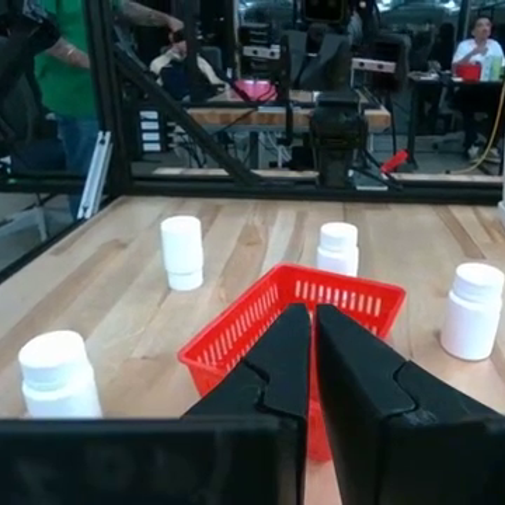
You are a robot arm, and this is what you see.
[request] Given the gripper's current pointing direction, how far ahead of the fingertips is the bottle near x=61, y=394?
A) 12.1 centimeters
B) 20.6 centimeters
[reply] A
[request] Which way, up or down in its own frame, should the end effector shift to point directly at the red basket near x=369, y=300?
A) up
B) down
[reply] B
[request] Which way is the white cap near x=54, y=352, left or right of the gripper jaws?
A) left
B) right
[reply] A
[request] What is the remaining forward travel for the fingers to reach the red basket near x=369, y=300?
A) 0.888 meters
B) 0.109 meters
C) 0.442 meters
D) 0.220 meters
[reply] D
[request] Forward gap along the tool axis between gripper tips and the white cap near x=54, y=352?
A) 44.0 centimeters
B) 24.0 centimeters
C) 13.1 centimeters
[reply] C
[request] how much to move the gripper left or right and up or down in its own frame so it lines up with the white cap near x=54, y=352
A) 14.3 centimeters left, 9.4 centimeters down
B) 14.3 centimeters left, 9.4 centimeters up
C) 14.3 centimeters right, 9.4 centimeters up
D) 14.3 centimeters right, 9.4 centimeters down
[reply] A
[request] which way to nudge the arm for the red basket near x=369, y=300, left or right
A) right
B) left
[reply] A
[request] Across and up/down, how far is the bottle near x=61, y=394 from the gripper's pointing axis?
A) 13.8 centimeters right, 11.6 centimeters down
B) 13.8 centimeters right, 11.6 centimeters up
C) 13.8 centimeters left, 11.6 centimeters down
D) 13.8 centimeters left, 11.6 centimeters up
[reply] C
